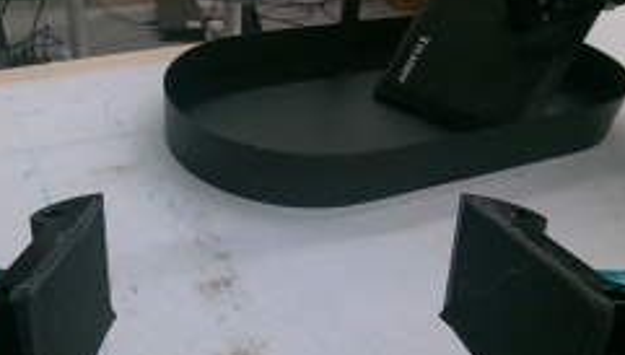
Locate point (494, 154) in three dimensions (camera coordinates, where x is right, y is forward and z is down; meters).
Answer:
(0.093, 0.314, -0.011)

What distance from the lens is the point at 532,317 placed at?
91mm

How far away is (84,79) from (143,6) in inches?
88.46

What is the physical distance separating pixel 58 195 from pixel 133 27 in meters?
2.164

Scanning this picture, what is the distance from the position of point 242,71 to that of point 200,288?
0.629 feet

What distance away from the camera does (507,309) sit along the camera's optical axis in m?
0.097

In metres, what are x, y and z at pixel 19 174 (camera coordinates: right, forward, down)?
(-0.151, 0.274, -0.002)

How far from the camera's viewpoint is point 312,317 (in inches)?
8.59

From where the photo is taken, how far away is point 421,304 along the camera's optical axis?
232 millimetres

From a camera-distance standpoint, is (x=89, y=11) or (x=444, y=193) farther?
(x=89, y=11)

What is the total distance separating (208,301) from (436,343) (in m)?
0.089

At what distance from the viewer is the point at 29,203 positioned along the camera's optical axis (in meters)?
0.255

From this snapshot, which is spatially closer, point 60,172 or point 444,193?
point 60,172

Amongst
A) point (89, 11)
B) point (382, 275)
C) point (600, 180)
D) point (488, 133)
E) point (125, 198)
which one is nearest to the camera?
point (382, 275)

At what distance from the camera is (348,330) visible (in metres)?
0.215

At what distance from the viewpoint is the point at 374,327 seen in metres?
0.218

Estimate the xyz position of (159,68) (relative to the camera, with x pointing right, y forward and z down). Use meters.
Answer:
(-0.109, 0.396, -0.077)

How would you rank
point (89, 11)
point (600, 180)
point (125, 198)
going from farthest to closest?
point (89, 11) > point (600, 180) > point (125, 198)

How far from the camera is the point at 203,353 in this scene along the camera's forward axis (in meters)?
0.196

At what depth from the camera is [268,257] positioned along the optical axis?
245mm

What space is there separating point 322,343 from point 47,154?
186mm

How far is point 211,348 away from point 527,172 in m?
0.211

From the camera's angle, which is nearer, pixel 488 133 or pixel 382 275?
pixel 382 275
